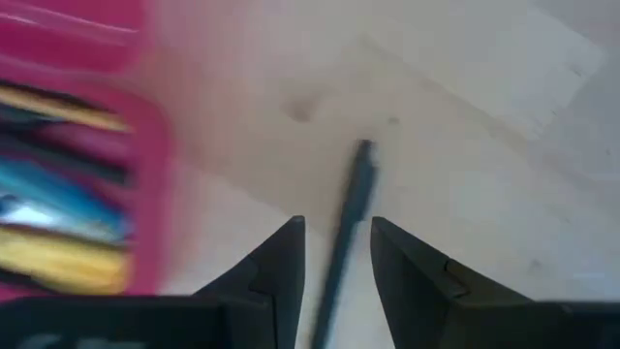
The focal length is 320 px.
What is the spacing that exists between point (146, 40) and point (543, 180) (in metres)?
0.201

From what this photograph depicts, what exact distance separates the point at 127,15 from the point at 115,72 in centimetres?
2.6

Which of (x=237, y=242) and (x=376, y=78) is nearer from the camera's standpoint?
(x=376, y=78)

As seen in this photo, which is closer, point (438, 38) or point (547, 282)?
point (438, 38)

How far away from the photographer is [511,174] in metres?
0.154

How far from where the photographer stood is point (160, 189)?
162mm

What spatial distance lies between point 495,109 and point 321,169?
8.6cm

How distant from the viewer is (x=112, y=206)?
164mm

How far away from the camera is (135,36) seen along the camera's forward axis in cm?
14.4

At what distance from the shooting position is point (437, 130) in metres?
0.151

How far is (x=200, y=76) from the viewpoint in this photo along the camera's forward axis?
0.502ft

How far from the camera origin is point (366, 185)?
162mm

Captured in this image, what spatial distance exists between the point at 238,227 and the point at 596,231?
7.27 inches

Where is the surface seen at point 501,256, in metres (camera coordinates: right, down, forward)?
(0.103, 0.043, 0.168)

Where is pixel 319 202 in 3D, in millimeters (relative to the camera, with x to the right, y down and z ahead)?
(5, 14, 166)

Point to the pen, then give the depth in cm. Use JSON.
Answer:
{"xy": [351, 198], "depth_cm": 16.4}

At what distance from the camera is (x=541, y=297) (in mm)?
172
